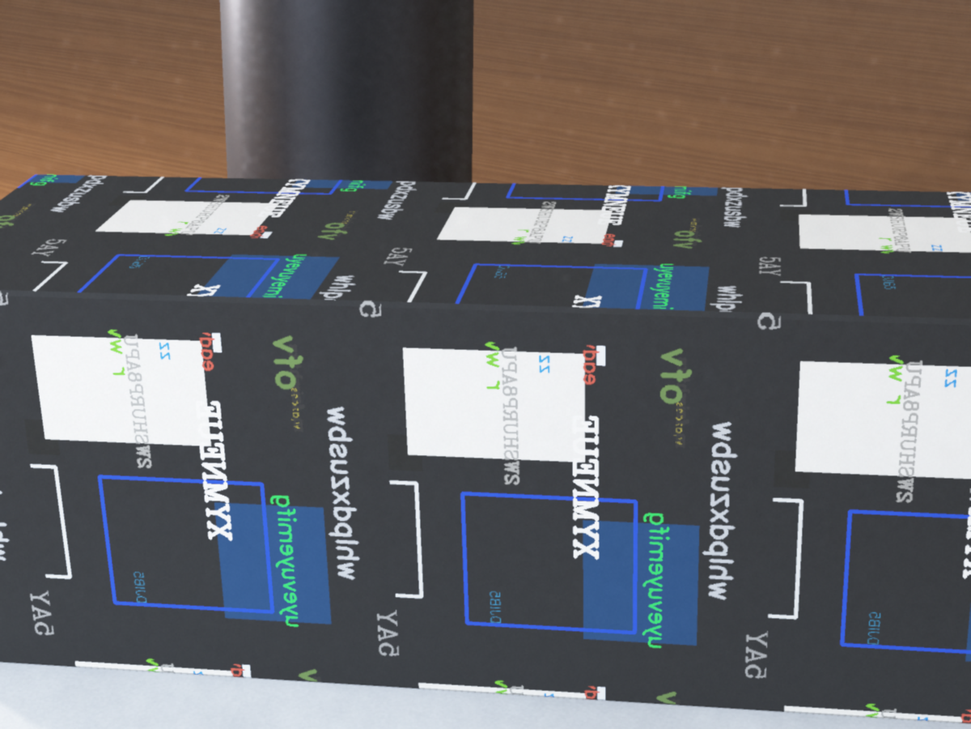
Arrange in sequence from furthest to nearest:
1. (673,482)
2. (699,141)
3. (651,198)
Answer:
(699,141) > (651,198) > (673,482)

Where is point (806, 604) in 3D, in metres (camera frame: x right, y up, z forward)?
(0.057, -0.042, 0.309)

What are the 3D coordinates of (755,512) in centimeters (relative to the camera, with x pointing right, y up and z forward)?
(4.7, -2.6, 30.3)

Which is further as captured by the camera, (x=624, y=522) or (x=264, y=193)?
(x=264, y=193)

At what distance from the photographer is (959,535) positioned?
11.77 inches

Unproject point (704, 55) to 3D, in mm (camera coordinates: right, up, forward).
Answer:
(191, 269, 1526)

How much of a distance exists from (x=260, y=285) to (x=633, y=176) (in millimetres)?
898

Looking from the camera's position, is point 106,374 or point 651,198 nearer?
point 106,374

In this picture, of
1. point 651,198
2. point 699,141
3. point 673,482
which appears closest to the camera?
point 673,482

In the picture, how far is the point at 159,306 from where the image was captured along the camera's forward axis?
306 millimetres

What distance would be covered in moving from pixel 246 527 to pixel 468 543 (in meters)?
0.041

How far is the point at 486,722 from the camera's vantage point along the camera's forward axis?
31.8 centimetres

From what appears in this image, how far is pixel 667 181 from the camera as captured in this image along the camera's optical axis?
46.37 inches

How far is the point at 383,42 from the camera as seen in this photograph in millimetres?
497

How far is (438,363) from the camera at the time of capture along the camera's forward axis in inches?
11.88

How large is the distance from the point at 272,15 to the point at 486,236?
0.192 meters

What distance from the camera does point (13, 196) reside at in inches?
14.30

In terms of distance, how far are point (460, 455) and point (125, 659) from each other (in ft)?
0.266

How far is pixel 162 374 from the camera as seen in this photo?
311 mm

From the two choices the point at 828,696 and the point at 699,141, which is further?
the point at 699,141

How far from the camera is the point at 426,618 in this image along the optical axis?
322 mm

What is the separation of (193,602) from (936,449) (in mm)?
138

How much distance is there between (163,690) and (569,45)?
1.301 meters
